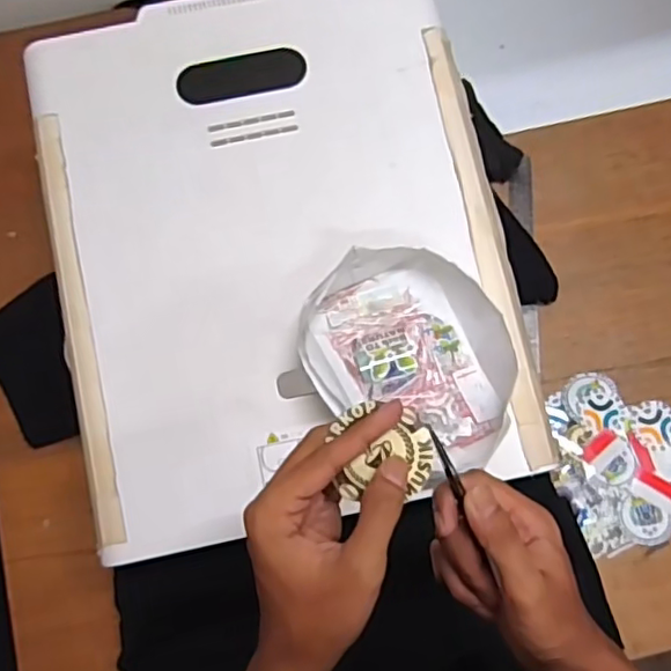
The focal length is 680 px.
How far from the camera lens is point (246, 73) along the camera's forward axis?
686 millimetres

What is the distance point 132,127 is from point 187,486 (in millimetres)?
343

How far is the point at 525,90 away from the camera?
0.975 m

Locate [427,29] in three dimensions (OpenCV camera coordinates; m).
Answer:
(0.090, -0.287, 0.690)

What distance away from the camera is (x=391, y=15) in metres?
0.693

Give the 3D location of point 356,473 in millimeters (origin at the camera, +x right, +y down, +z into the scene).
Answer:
(12, 78, 366)

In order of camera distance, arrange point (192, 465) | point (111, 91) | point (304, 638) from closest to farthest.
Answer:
point (304, 638), point (192, 465), point (111, 91)

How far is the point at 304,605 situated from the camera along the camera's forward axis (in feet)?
1.097

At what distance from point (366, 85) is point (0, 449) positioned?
0.542 metres

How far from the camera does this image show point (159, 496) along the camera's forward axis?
0.575 meters

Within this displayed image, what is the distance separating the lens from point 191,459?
0.583 meters

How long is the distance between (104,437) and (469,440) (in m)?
0.315

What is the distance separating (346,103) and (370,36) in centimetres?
7.3

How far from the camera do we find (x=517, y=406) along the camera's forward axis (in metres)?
0.586

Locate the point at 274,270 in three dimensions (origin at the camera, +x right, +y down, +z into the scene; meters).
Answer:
(-0.054, -0.054, 0.626)

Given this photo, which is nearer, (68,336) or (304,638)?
(304,638)

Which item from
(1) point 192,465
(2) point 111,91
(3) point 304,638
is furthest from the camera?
(2) point 111,91

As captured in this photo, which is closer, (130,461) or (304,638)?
(304,638)

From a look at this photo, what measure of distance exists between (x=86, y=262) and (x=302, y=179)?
21.0 centimetres

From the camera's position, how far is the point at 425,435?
365 mm

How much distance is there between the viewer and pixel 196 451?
585 millimetres

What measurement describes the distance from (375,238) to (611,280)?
1.071 feet
